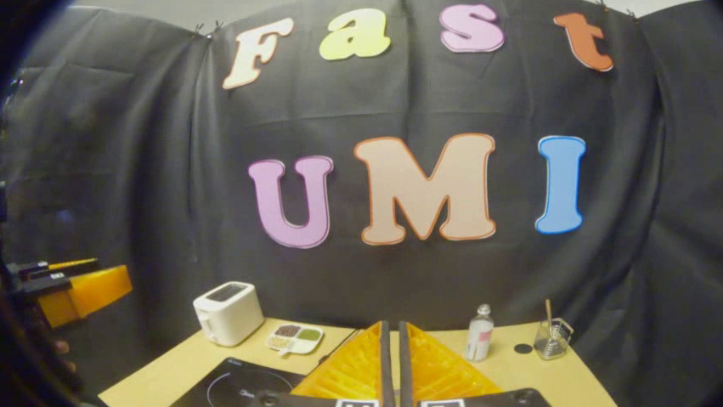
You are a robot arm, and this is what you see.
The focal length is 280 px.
depth at pixel (x=431, y=99):
67.4 centimetres
camera-nearest of the small bottle at (x=478, y=333) and the white toaster at (x=228, y=312):
The small bottle
line length the small bottle at (x=478, y=333) to the stick at (x=549, y=312):
21.9 centimetres
foreground pick, pixel (x=459, y=166) vs pixel (x=217, y=269):
Pixel (x=459, y=166)
the stick at (x=549, y=312) depth from viewpoint:
54.7 centimetres
pixel (x=189, y=172) camera depth:
85.1 centimetres
